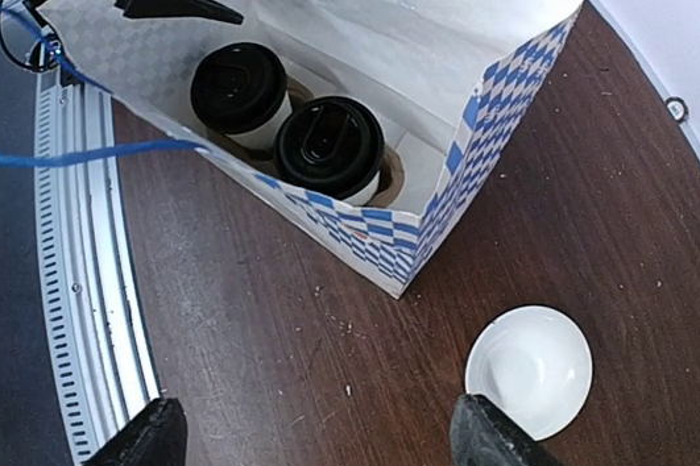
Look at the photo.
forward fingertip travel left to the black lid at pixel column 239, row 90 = 32 cm
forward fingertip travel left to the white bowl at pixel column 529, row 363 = 20 cm
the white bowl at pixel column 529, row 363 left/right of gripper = right
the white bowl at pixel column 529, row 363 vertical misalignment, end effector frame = 21 cm down
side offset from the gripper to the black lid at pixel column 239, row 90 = 7 cm left
